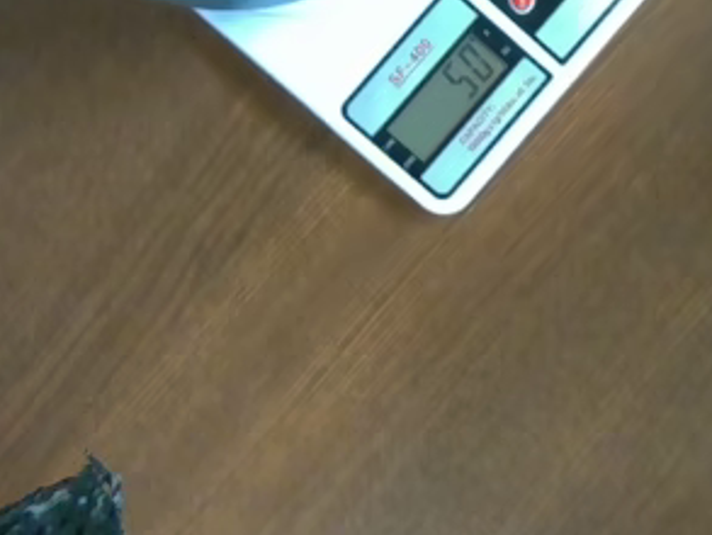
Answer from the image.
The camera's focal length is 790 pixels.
Need depth of pixel (414,96) from the camera. [metres] Round it. -> About 0.32 metres.
i need the depth for pixel (224,348)
[metres] Round it. -> About 0.35 metres.
Along the viewing direction, how far away is pixel (375,27) (metres)? Round it. -> About 0.32 metres.
Give me the range from the camera to pixel (560,181). [metres] Round it. -> About 0.32 metres.
Tell me how far it is between pixel (224,348) and pixel (414,96). [metres] Round it. -> About 0.13 metres.
What's the distance to pixel (54,183) from the camera position (metres)? Round it. -> About 0.36 metres.
Tell me the distance from the camera to pixel (263,271). [metres] Round it. -> About 0.34 metres.
How much distance separates the camera from pixel (499,283) (metres)? Round it. -> About 0.33 metres.
